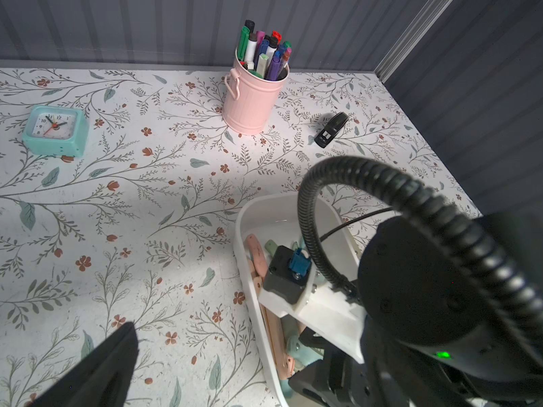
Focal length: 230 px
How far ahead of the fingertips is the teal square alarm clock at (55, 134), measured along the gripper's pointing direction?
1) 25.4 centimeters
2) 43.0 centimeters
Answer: 1)
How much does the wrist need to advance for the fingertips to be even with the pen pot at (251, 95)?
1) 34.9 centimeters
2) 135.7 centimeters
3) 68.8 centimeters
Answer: 1)
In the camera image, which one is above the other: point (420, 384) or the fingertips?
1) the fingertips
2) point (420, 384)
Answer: 1)
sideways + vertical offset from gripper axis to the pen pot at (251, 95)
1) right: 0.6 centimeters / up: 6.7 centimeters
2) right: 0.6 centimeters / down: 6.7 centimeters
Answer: 1)
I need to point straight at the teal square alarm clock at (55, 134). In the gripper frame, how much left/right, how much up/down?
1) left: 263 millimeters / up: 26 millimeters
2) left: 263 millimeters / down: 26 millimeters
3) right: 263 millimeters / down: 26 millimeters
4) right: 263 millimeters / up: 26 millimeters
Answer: 1)
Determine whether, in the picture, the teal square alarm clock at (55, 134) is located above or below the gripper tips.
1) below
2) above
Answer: 2)
